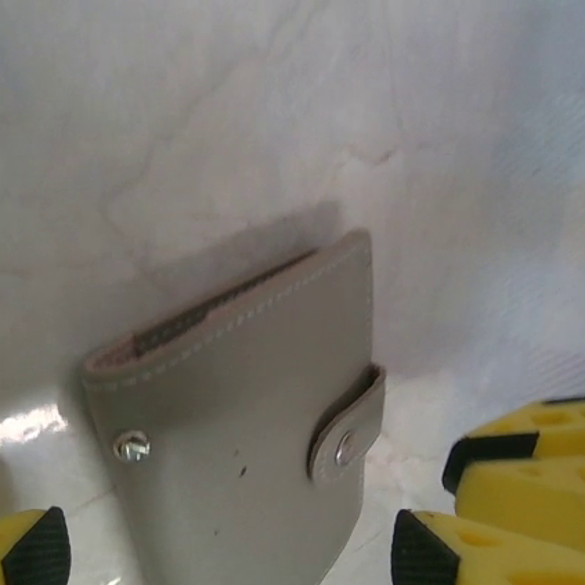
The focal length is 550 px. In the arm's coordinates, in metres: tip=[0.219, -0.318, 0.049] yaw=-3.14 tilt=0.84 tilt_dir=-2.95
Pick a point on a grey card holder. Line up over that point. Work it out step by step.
Grey card holder: at (235, 411)
Spot straight below the gripper: (161, 498)
Gap right in the image: about 0.020 m
Gap up in the image: about 0.012 m
Image right, in the arm's axes = (cos(yaw), sin(yaw)) = (cos(-3.14), sin(-3.14)) = (-1.000, -0.002)
Image up, in the arm's axes = (-sin(yaw), cos(yaw)) = (0.002, -1.000)
Move = gap right * image right + gap up * image up = 0.020 * (-1.000, -0.002) + 0.012 * (0.002, -1.000) = (-0.020, -0.012) m
New position = tip + move = (0.219, -0.318) + (-0.020, -0.012) = (0.199, -0.330) m
Length of the move = sqrt((-0.020)^2 + (-0.012)^2) = 0.023 m
Lined up to begin with (within 0.02 m)? 0.023 >= 0.02, so no
